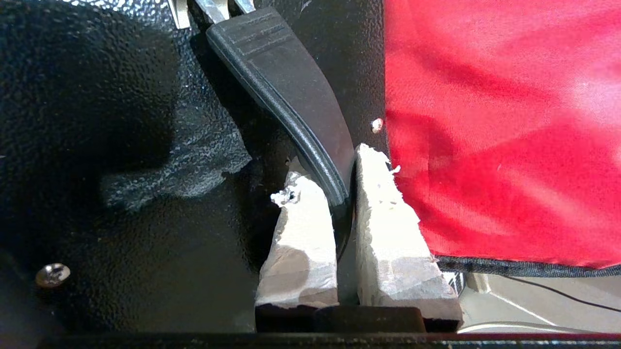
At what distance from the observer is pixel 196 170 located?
11.9 cm

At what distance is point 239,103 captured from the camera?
12.4 cm

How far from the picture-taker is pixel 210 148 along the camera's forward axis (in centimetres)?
12.1

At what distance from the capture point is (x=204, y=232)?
0.424 ft

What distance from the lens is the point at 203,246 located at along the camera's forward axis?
13.0 cm

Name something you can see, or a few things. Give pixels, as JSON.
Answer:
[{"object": "black textured case", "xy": [97, 97]}]

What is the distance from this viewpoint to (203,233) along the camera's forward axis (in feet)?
0.422

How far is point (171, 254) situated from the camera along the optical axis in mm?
121

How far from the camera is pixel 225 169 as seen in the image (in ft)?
0.420
